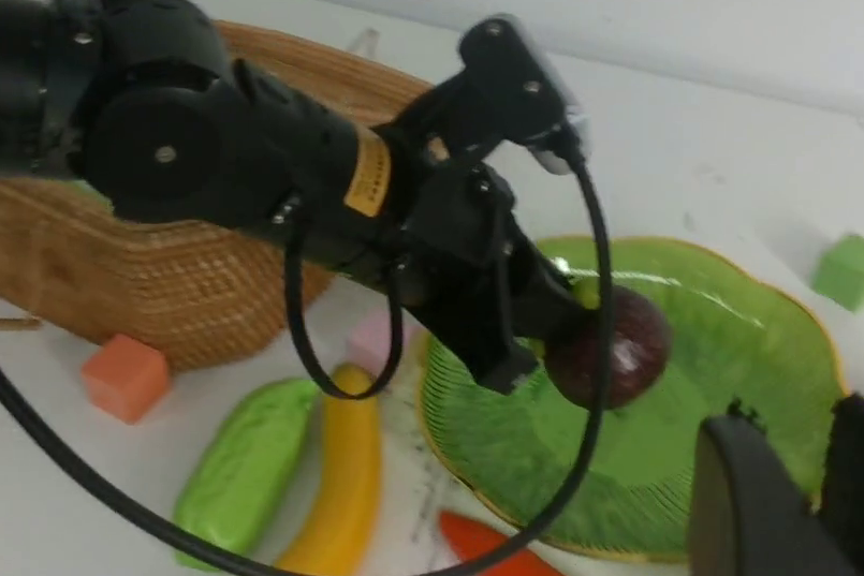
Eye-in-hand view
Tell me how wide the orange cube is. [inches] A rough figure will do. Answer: The orange cube: about 2in.
